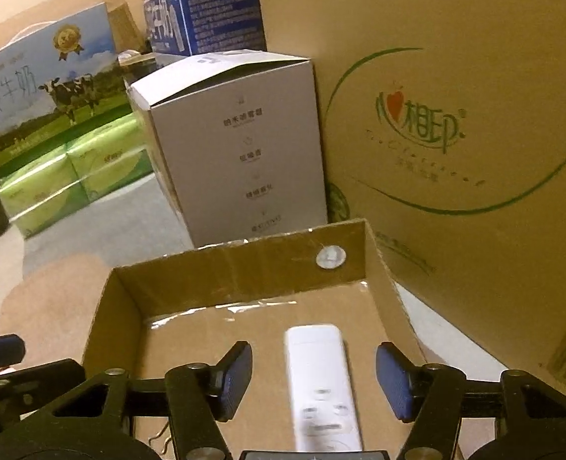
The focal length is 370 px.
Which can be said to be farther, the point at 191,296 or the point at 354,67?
the point at 191,296

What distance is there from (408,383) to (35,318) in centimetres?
41.7

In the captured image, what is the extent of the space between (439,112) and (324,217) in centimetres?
18.3

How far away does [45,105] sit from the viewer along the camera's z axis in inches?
18.83

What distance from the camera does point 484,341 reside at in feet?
0.768

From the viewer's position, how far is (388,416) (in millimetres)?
214

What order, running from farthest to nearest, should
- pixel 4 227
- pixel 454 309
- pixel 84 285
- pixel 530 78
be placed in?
pixel 4 227, pixel 84 285, pixel 454 309, pixel 530 78

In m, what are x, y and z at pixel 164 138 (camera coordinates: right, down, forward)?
(-0.084, -0.065, 0.249)

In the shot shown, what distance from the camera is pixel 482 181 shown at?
0.603 ft

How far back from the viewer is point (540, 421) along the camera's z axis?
5.3 cm

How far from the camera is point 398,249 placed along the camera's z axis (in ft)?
0.940

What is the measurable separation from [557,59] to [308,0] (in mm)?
191

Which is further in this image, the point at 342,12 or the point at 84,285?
the point at 84,285

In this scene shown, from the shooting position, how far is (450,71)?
0.170 metres

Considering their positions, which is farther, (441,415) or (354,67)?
(354,67)

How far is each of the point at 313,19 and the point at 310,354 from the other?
0.805ft

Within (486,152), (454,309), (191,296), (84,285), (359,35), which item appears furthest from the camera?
(84,285)

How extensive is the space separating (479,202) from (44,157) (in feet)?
1.949

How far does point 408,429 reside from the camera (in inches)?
8.01

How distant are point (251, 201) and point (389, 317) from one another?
0.146 meters

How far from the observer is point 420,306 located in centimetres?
28.6

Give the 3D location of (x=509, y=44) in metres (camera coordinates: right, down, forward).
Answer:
(0.101, -0.089, 0.132)

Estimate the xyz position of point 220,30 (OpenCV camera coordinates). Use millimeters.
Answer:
(-70, -211, 347)
